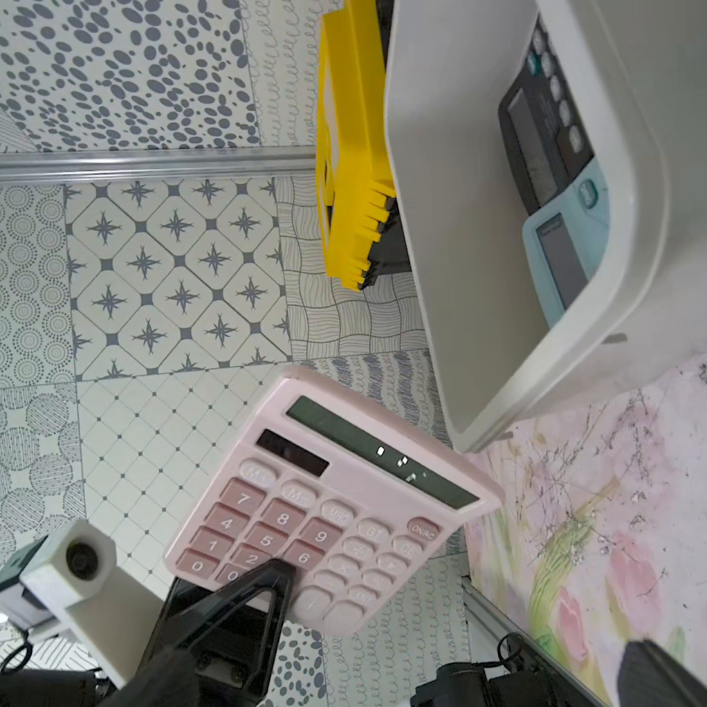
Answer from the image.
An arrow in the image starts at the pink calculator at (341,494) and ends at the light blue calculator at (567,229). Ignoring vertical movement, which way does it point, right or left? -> right
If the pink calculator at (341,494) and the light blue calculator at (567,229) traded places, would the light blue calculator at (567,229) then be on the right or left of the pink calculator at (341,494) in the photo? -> left
